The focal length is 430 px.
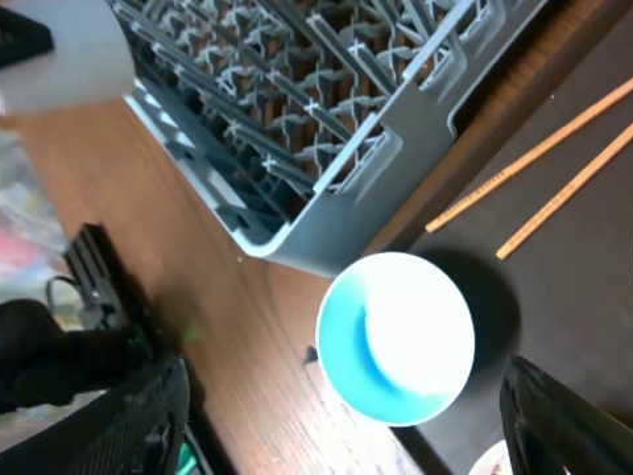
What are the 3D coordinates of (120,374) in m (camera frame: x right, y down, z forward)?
(-0.199, 0.139, 0.446)

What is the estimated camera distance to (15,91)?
263mm

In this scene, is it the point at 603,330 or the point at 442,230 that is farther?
the point at 442,230

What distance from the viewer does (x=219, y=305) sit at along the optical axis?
456 millimetres

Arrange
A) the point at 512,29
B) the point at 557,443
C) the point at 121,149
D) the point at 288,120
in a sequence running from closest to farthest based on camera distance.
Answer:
1. the point at 557,443
2. the point at 512,29
3. the point at 288,120
4. the point at 121,149

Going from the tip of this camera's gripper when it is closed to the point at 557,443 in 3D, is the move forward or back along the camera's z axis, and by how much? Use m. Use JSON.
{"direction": "back", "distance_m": 0.023}

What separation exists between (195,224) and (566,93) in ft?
1.26

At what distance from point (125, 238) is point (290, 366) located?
0.966 ft

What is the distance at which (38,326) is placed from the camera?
38.9 cm

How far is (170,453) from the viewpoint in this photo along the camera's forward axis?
0.10m

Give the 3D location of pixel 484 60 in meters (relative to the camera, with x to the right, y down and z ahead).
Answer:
(0.122, -0.128, 0.302)

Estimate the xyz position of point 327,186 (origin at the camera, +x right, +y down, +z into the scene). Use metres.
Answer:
(0.008, -0.034, 0.291)

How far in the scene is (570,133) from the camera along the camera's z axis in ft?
0.99

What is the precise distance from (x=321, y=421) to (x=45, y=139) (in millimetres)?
639

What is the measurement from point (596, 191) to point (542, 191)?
3.5 cm

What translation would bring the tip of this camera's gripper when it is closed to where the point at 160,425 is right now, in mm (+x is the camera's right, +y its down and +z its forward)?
(-38, 6, -1)

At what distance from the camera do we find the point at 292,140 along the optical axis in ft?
1.39

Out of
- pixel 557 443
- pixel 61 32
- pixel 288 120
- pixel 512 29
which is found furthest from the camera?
pixel 288 120

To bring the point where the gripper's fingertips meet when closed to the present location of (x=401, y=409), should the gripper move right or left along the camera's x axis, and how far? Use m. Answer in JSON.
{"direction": "right", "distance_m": 0.057}

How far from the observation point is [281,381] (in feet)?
1.31

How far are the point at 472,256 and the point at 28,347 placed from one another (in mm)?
375

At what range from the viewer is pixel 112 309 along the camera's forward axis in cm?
50.4

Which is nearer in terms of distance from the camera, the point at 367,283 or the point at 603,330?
the point at 603,330

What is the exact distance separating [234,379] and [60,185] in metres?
0.44

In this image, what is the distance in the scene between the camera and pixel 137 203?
0.56 meters

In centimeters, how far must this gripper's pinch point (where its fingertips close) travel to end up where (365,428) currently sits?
28.5

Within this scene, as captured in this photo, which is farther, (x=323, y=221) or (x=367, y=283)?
(x=367, y=283)
